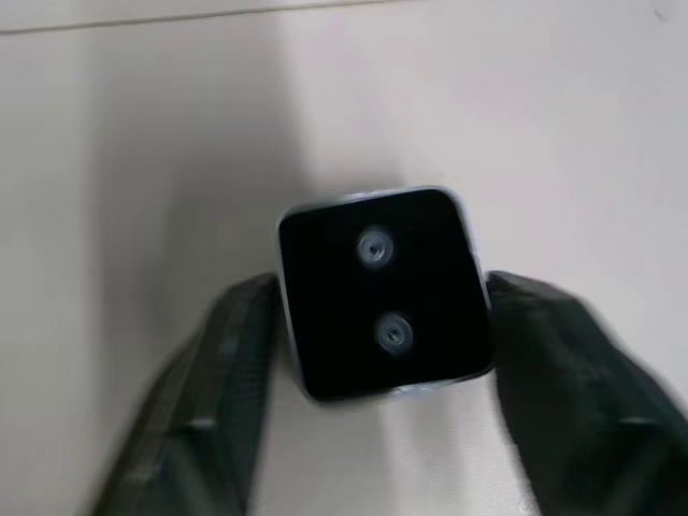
I'd like to know the distance between the surface at x=82, y=191 and the surface at x=414, y=166.
9.4 cm.

Can you tell how far the surface at x=311, y=71 is from the camera?
13.5 cm.

depth from camera for the surface at x=178, y=261
11.1 cm.

